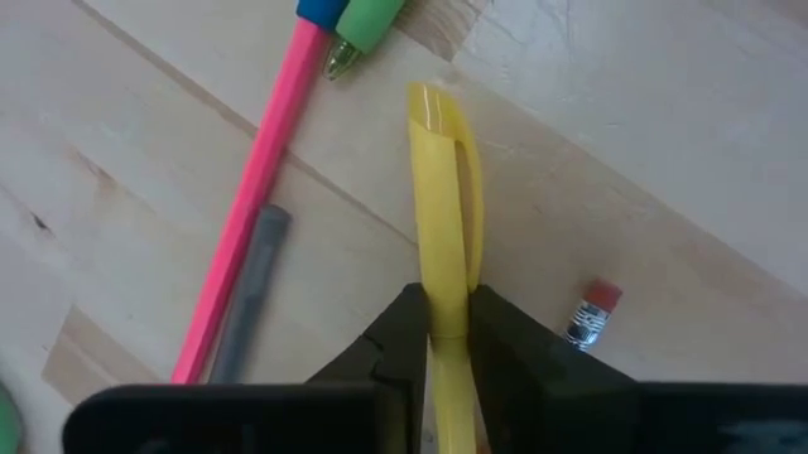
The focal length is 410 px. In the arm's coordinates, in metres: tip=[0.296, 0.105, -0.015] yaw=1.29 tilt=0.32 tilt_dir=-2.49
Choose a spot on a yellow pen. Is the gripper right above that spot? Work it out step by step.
Yellow pen: at (442, 240)
Going straight down, the gripper lands at: (445, 300)
Offset right in the image ≈ 0.000 m
Offset up in the image ≈ 0.018 m
Image right, in the arm's axes = (cos(yaw), sin(yaw)) = (cos(1.29), sin(1.29)) = (0.277, 0.961)
Image up, in the arm's axes = (-sin(yaw), cos(yaw)) = (-0.961, 0.277)
Move = offset right * image right + offset up * image up = 0.000 * (0.277, 0.961) + 0.018 * (-0.961, 0.277) = (-0.017, 0.005) m
Target = tip + move = (0.296, 0.105) + (-0.017, 0.005) = (0.279, 0.110) m
Length of the move = sqrt((-0.017)^2 + 0.005^2) = 0.018 m
Lined up (within 0.02 m)? 0.018 < 0.02, so yes
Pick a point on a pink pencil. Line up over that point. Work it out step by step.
Pink pencil: at (254, 203)
Going straight down, the gripper lands at: (445, 300)
Offset right in the image ≈ -0.056 m
Offset up in the image ≈ 0.024 m
Image right, in the arm's axes = (cos(yaw), sin(yaw)) = (cos(1.29), sin(1.29)) = (0.277, 0.961)
Image up, in the arm's axes = (-sin(yaw), cos(yaw)) = (-0.961, 0.277)
Move = offset right * image right + offset up * image up = -0.056 * (0.277, 0.961) + 0.024 * (-0.961, 0.277) = (-0.039, -0.047) m
Target = tip + move = (0.296, 0.105) + (-0.039, -0.047) = (0.257, 0.058) m
Length of the move = sqrt((-0.039)^2 + (-0.047)^2) = 0.061 m
Lined up before moving (within 0.02 m)? 0.061 >= 0.02, so no
